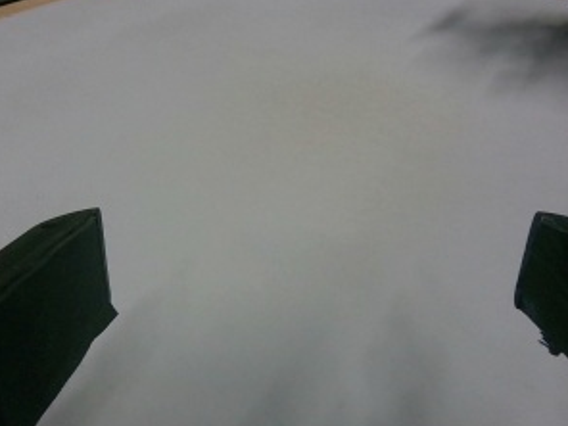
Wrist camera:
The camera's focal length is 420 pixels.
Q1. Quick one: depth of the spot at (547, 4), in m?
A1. Roughly 0.423 metres.

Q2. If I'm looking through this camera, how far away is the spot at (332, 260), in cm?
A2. That's 18.4 centimetres.

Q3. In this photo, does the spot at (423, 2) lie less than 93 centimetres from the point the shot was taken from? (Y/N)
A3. Y.

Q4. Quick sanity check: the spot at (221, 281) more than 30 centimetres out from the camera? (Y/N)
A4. N.

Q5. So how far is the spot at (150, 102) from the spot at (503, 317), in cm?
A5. The distance is about 23.8 centimetres.

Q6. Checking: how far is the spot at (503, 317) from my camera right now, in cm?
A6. Roughly 16.6 centimetres from the viewpoint.

